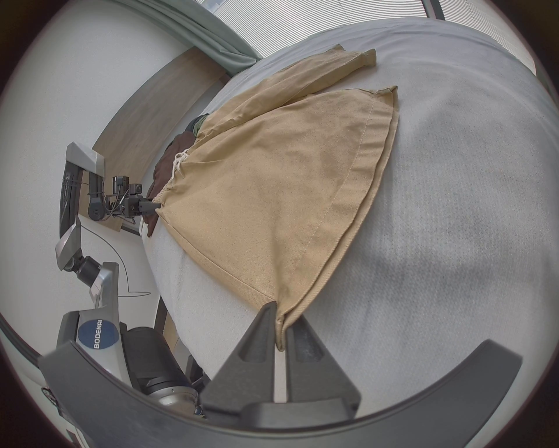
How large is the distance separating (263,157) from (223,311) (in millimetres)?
170

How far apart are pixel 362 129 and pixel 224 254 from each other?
0.559 ft

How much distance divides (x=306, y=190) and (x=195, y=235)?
0.148 metres

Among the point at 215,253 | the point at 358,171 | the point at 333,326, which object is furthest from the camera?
the point at 215,253

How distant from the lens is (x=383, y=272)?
72 mm

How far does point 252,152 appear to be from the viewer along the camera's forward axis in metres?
0.186

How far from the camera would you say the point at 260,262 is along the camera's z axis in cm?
12.2

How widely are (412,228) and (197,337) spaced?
22.4 cm

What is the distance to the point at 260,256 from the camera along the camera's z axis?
124 mm

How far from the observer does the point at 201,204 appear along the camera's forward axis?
0.680 feet

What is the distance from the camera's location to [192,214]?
0.677 feet

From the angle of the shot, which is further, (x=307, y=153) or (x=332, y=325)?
(x=307, y=153)

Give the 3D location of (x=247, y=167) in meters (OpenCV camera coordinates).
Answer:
(-0.039, -0.072, 0.180)

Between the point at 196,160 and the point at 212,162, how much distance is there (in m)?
0.055

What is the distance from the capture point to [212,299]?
142 mm

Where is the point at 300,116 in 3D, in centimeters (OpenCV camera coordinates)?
(2.7, -12.8, 15.4)

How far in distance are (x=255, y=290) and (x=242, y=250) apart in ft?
0.133

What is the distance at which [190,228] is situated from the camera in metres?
0.193

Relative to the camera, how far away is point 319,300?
0.286 feet

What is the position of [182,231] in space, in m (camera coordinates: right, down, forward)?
(-0.141, 0.010, 0.202)

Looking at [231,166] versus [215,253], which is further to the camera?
[231,166]

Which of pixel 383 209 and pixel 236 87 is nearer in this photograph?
pixel 383 209

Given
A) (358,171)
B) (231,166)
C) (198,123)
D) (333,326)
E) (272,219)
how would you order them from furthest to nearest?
(198,123) → (231,166) → (272,219) → (358,171) → (333,326)
